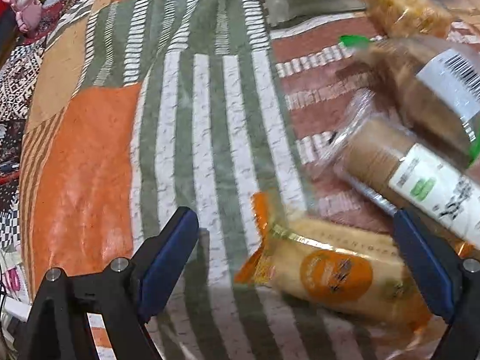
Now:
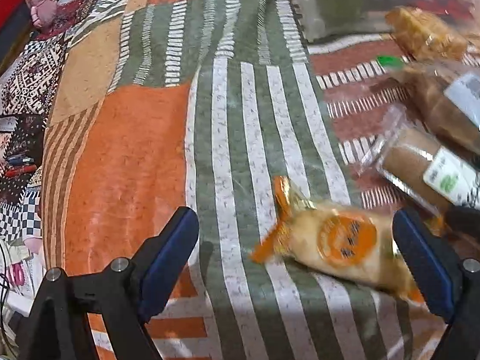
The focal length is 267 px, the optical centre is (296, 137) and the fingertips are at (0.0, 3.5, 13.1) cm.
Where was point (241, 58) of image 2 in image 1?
[196, 50]
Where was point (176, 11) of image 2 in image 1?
[138, 6]
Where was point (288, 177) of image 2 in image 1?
[235, 183]
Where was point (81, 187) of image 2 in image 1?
[44, 195]
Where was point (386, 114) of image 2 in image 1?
[351, 103]
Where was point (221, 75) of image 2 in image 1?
[172, 70]
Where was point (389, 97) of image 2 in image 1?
[357, 83]
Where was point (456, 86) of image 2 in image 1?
[432, 66]
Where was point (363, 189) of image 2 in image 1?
[322, 194]
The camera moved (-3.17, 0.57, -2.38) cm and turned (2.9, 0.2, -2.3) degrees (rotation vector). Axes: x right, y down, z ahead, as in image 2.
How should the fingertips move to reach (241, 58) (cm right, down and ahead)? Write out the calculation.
Match in image 1: (196, 50)
Lens distortion: too large to triangulate
Estimated depth ~ 22.7 cm
Right of the camera ~ -5.0 cm
Down from the camera ~ -7.1 cm
Offset = (right, down, depth) - fingertips = (-5.0, -7.1, 22.7) - (0.0, 3.5, 13.1) = (-5.0, -10.6, 9.6) cm
Between the fingers? no
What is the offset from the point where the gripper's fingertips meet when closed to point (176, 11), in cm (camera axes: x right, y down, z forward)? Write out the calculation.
Match in image 1: (138, 6)
Lens distortion: too large to triangulate
Estimated depth ~ 26.4 cm
Right of the camera ~ -14.1 cm
Down from the camera ~ -14.8 cm
Offset = (right, down, depth) - fingertips = (-14.1, -14.8, 26.4) - (0.0, 3.5, 13.1) = (-14.1, -18.3, 13.3) cm
Between the fingers? no
